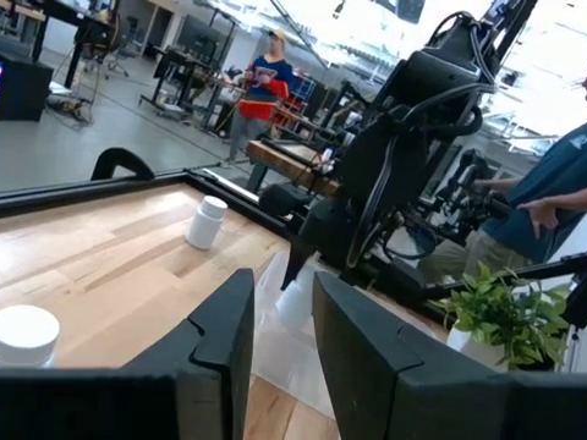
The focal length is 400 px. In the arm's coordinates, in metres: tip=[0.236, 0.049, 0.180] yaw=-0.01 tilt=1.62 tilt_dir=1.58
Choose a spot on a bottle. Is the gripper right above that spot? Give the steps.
Bottle: pixel (17, 347)
Where the gripper would land: below the image
Gap right in the image ≈ -0.096 m
Gap up in the image ≈ 0.089 m
Image right, in the arm's axes = (cos(yaw), sin(yaw)) = (cos(-0.01), sin(-0.01)) = (1.000, -0.010)
Image up, in the arm's axes = (-sin(yaw), cos(yaw)) = (0.010, 1.000)
Move = gap right × image right + gap up × image up = -0.096 × (1.000, -0.010) + 0.089 × (0.010, 1.000) = (-0.095, 0.090) m
New position = tip + move = (0.236, 0.049) + (-0.095, 0.090) = (0.141, 0.139) m
Length of the move = √((-0.095)² + 0.090²) = 0.131 m
Lined up (within 0.02 m)? 0.131 ≥ 0.02, so no
